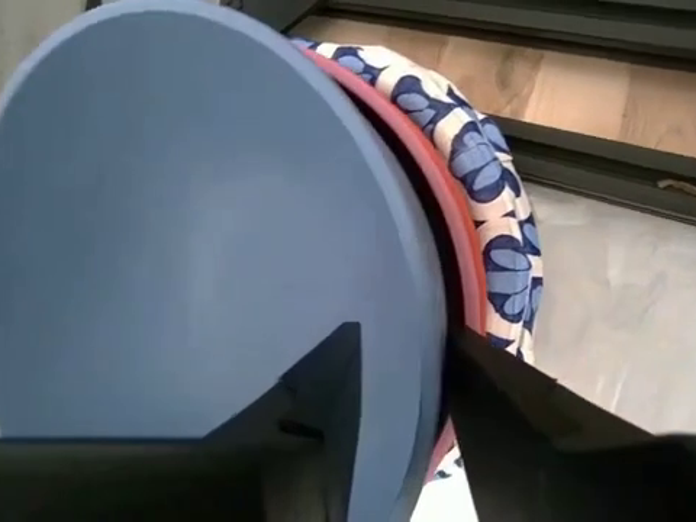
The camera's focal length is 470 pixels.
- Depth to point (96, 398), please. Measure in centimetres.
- About 16.1cm.
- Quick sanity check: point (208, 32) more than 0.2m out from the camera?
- No.
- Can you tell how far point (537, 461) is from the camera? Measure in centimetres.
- About 6.1cm.
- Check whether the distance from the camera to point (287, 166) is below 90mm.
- No.
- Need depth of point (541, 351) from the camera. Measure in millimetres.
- About 192mm.
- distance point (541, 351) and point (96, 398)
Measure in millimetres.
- About 168mm.
